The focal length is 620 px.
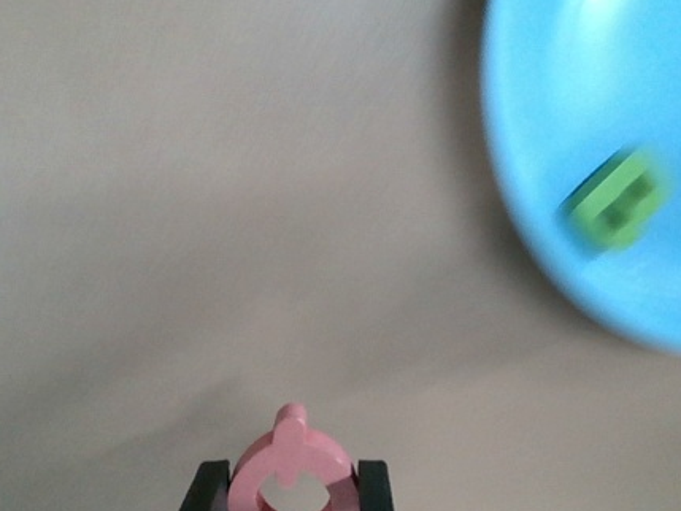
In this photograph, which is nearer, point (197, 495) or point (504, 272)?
point (197, 495)

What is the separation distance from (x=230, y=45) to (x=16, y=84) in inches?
2.62

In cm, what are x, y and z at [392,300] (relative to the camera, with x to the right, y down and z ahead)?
(1.8, 1.6, 21.5)

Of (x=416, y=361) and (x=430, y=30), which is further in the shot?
(x=416, y=361)

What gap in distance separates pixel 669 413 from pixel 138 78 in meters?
0.23

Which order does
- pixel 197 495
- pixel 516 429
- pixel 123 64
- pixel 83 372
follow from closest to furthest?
pixel 197 495 < pixel 123 64 < pixel 83 372 < pixel 516 429

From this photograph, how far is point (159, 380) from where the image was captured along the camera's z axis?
0.699 ft

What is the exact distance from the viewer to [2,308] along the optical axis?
0.661ft

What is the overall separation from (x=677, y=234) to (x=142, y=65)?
0.618 feet

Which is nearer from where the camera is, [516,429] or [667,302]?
[667,302]

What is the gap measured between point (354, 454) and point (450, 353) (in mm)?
52

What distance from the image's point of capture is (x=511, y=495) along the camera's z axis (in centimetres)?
24.0

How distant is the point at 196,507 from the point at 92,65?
13.4cm

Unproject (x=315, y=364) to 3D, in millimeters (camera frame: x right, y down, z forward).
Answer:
(-9, 39, 218)

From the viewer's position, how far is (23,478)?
0.708ft

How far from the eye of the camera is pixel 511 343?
0.735 feet

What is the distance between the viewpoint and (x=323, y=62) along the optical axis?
19.5 centimetres

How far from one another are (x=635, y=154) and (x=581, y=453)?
0.12 meters

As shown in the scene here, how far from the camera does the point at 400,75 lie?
0.650 ft

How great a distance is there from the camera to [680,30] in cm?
20.1

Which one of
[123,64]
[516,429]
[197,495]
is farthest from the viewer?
[516,429]

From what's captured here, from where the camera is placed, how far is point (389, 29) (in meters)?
0.20

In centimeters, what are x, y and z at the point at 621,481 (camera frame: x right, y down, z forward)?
(11.3, 9.1, 24.4)
